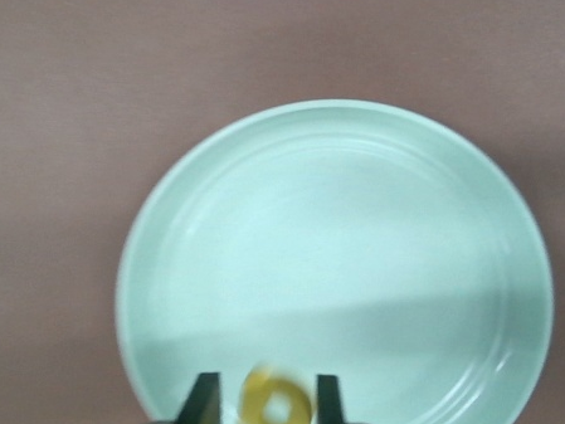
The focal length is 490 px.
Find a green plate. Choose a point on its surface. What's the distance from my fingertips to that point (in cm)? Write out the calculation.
Where the fingertips would meet: at (269, 404), depth ≈ 16.4 cm
Green plate: at (374, 239), depth ≈ 23.6 cm
Forward = object depth - fingertip depth = 23.6 - 16.4 = 7.2 cm
Right of the fingertips ≈ 4.6 cm
Down from the fingertips ≈ -5.4 cm
Distance = sqrt(forward^2 + right^2 + down^2) = sqrt(7.2^2 + 4.6^2 + (-5.4)^2) = 10.1 cm
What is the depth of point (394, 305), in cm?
24.2
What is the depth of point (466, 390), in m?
0.244
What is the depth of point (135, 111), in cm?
23.5
